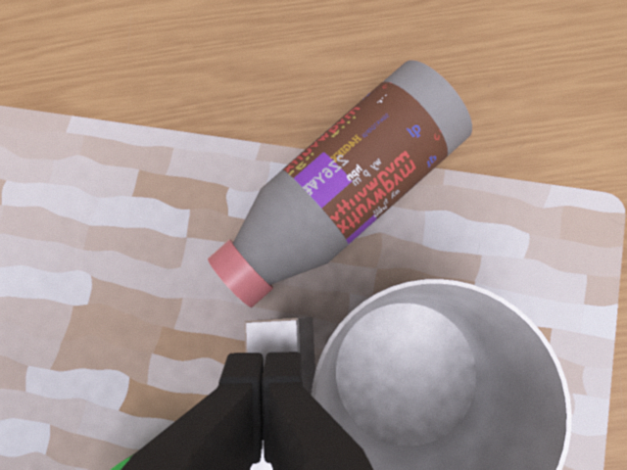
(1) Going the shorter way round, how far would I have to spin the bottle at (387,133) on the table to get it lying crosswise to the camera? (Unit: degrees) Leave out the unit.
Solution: 42
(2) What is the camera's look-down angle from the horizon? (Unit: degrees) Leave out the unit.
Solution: 81
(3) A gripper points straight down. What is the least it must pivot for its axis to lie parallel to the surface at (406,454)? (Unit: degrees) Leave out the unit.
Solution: 3
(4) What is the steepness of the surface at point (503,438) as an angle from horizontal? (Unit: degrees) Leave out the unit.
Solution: 87
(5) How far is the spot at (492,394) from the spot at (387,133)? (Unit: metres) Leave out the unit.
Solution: 0.12
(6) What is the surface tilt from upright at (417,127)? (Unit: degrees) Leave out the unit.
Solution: 70
